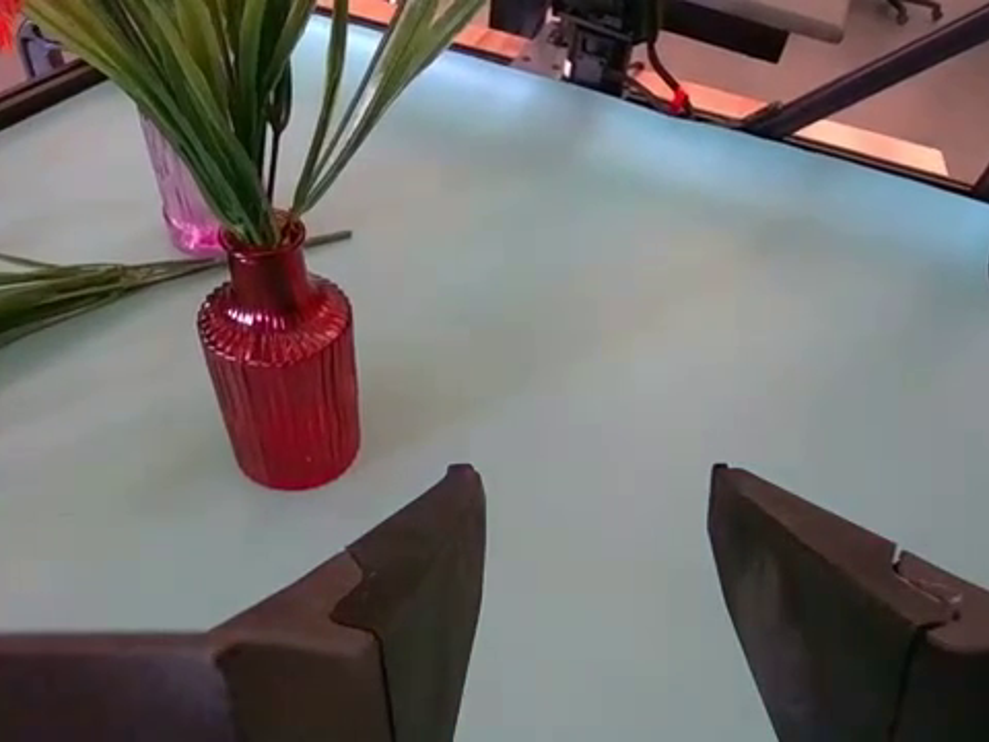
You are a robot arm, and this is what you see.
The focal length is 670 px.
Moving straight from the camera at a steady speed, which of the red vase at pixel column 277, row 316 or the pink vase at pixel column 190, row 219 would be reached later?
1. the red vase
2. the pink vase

2.

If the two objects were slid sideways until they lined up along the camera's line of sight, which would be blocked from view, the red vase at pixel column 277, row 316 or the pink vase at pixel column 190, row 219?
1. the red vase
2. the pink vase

2.

